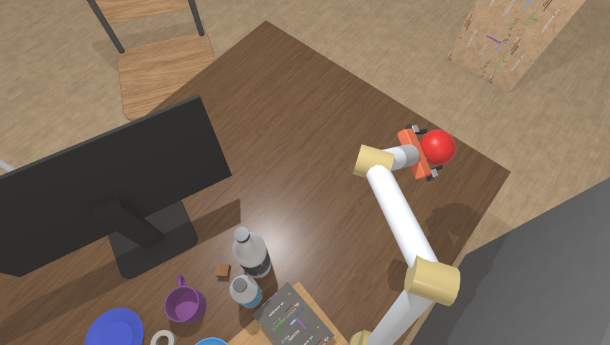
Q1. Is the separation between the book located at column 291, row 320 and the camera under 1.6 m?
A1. yes

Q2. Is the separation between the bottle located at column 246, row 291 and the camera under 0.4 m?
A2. no

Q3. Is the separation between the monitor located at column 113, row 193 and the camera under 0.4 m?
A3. no

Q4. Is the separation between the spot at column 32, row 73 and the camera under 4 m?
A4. yes

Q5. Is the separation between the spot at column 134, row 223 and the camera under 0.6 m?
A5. no

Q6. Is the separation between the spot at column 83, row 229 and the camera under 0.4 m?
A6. no

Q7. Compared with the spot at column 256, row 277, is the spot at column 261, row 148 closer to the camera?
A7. no

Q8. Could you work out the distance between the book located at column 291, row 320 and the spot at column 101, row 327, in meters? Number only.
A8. 0.487

